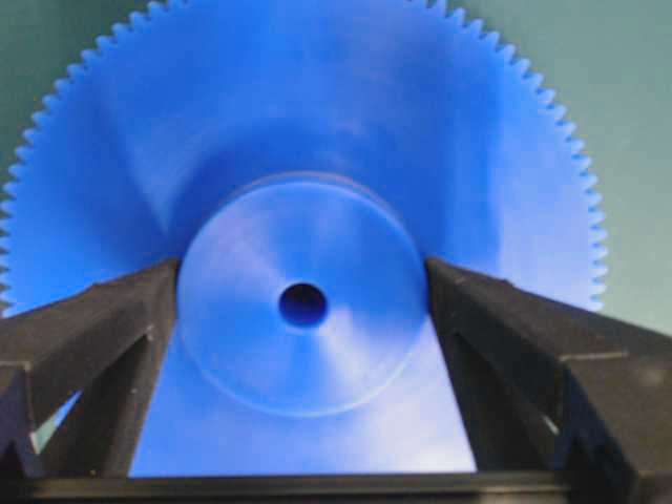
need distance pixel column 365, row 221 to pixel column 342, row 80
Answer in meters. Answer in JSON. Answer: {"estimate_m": 0.035}
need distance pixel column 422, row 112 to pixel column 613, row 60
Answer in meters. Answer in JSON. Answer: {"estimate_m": 0.049}
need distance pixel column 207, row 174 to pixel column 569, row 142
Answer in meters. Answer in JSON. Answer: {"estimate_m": 0.090}
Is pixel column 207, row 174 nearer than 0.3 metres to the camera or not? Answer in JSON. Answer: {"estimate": true}
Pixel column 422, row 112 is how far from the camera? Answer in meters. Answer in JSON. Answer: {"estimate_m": 0.158}
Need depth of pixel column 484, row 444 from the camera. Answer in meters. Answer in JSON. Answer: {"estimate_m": 0.130}
